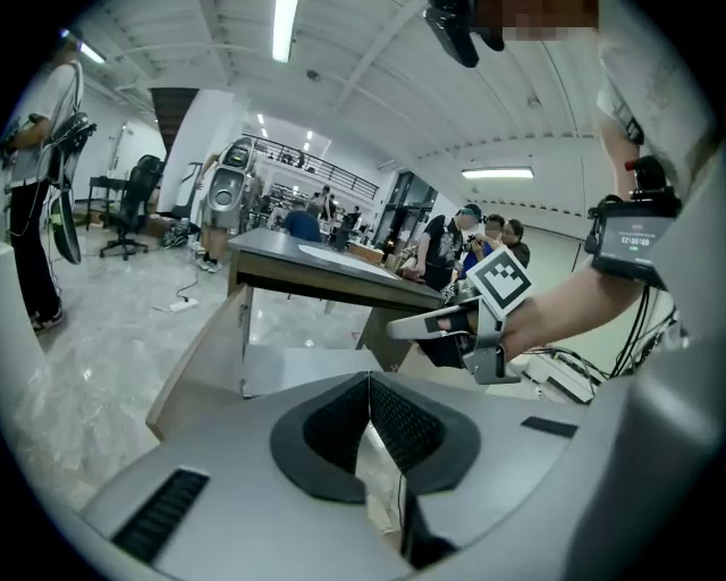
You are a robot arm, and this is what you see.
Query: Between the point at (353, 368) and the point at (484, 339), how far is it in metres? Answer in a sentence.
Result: The 3D distance between the point at (484, 339) and the point at (353, 368) comes to 0.79 m.
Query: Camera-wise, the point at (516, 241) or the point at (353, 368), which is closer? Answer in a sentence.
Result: Of the two, the point at (516, 241) and the point at (353, 368), the one nearest the camera is the point at (353, 368).
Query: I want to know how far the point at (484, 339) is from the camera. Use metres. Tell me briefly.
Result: The depth of the point at (484, 339) is 0.17 m.
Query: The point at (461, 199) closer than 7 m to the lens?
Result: Yes.
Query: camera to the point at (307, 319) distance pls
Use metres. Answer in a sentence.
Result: From the viewpoint of this photo, the point at (307, 319) is 1.56 m away.
